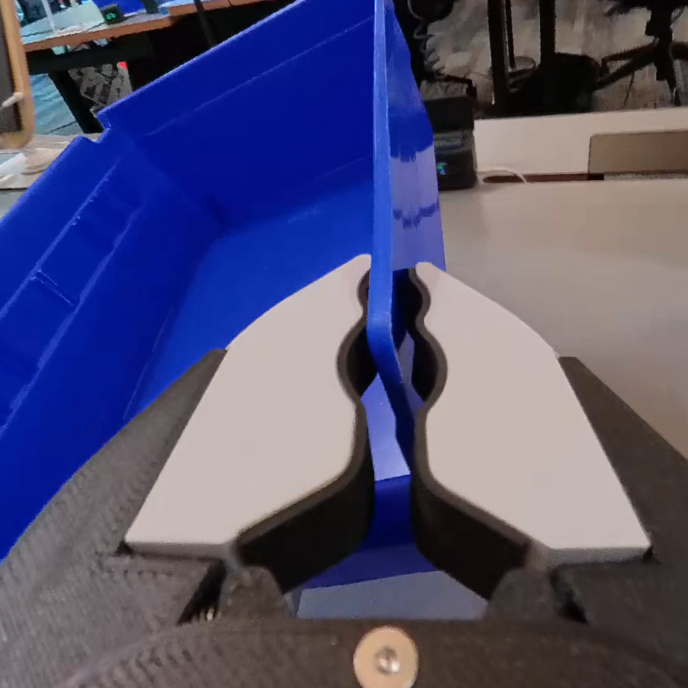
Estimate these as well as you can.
Q: distance camera point (181, 167)
Report lengths in mm.
A: about 368 mm
Q: How long would a straight line from point (396, 572) to point (181, 167) be? Report lengths in mm.
A: about 304 mm
Q: what is distance of point (396, 572) to the camera
Report lengths in mm.
A: about 165 mm
Q: what's the gap in depth from point (293, 518) to point (666, 10)
Report lengths in mm.
A: about 1695 mm
